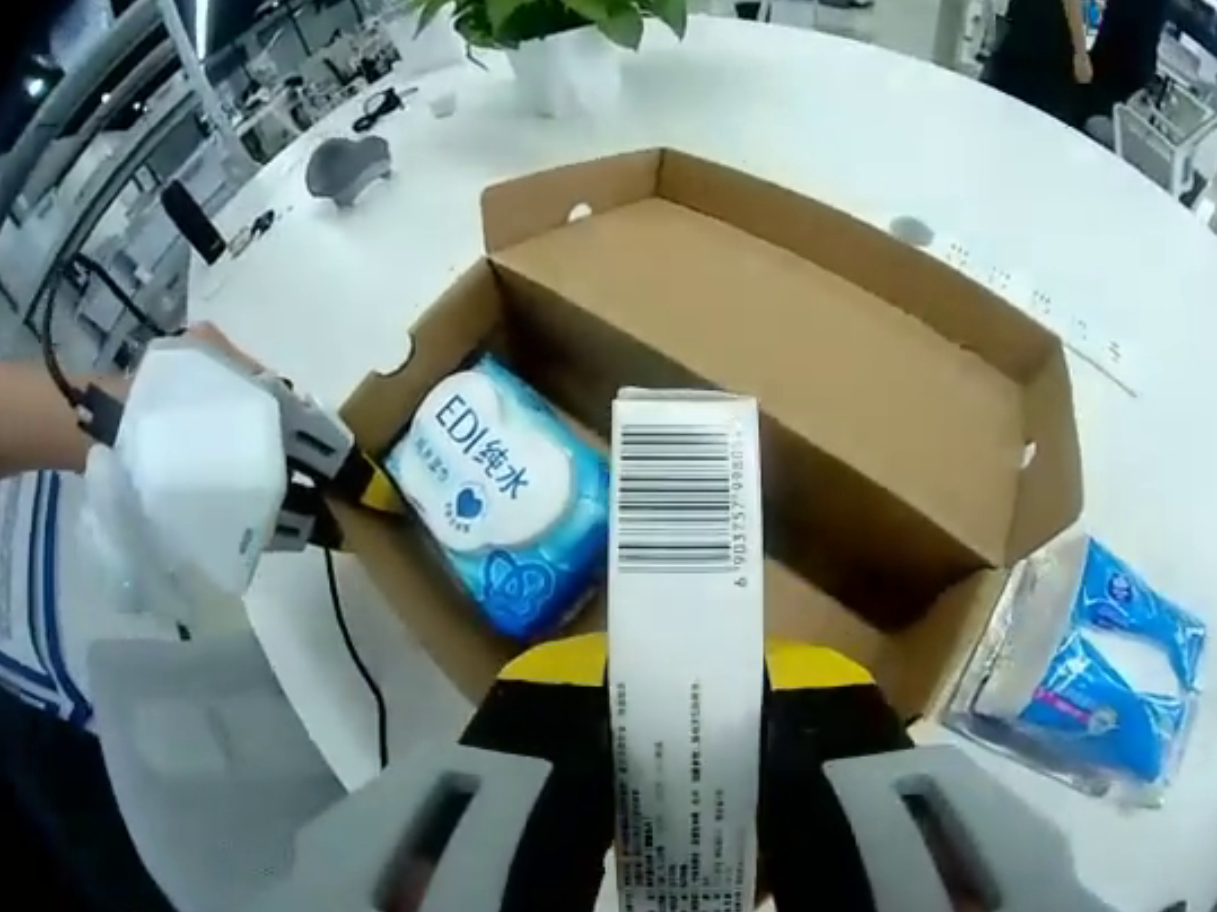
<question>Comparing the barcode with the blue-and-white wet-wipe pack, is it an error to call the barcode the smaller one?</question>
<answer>No</answer>
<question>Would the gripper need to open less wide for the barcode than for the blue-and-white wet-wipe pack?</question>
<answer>Yes</answer>
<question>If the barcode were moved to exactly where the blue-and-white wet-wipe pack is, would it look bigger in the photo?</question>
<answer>No</answer>
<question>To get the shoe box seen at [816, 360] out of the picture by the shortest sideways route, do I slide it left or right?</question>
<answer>Right</answer>
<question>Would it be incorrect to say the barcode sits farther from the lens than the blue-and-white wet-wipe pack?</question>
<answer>Yes</answer>
